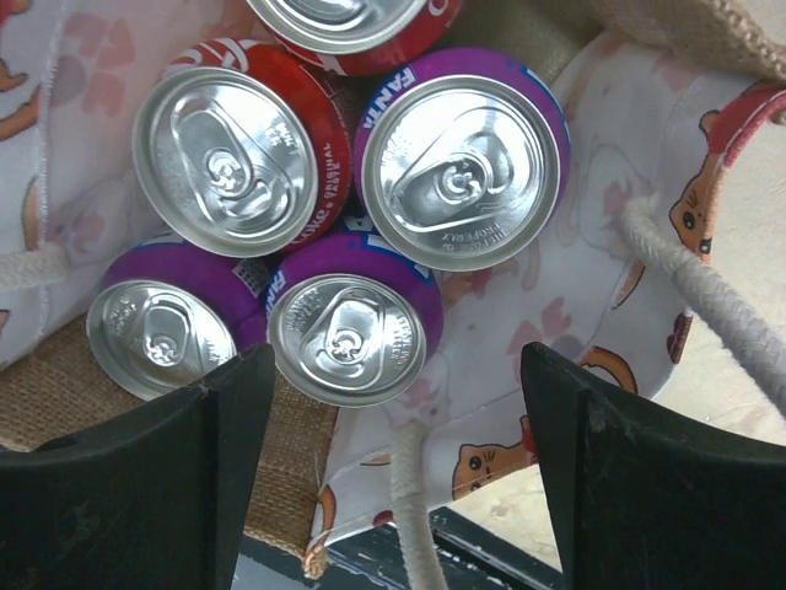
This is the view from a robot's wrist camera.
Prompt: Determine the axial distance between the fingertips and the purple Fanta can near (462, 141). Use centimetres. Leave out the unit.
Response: 3.2

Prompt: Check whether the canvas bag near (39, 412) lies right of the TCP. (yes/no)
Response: No

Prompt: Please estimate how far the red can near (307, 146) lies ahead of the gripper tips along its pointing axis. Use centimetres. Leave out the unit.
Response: 3.4

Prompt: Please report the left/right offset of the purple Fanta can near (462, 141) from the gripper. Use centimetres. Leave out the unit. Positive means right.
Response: 1.7

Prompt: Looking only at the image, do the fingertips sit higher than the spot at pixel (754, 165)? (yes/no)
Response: No

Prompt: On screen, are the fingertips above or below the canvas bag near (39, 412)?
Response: Above

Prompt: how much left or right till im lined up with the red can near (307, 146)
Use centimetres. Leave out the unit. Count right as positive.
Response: -2.4

